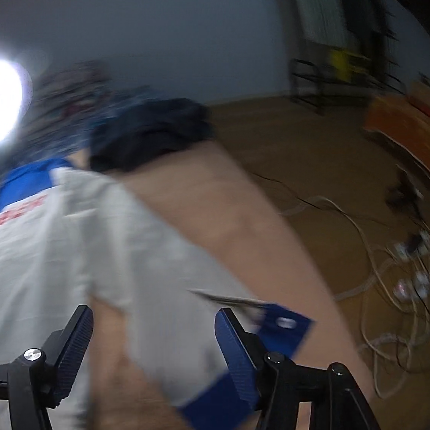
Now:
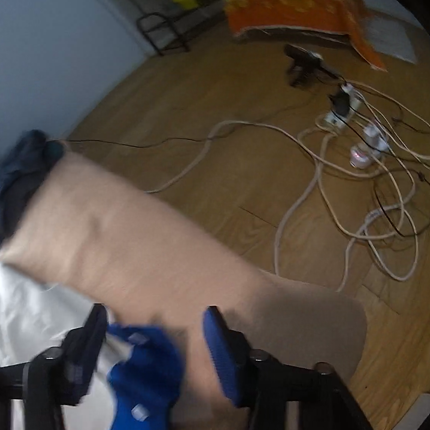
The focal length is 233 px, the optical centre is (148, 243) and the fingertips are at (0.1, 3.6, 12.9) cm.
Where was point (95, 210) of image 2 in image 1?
[249, 212]
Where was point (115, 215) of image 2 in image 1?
[267, 227]
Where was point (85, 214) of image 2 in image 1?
[236, 208]
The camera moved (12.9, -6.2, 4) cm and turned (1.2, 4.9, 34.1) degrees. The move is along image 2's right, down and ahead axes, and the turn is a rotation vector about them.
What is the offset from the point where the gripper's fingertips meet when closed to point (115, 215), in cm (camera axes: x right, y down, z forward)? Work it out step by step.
In image 1: (267, 227)
Lens distortion: too large to triangulate
Depth by eye ≈ 23.8 cm
Right of the camera = (x - centre x) * depth / focal length = (115 - 148) * 23.8 / 233 = -3.4 cm
Down from the camera = (y - centre y) * depth / focal length = (215 - 243) * 23.8 / 233 = -2.9 cm
From the fingertips = (right, down, depth) - fingertips = (-3.4, -2.9, 23.8) - (0.1, 3.6, 12.9) = (-3.5, -6.5, 10.9) cm
Between the fingers? no
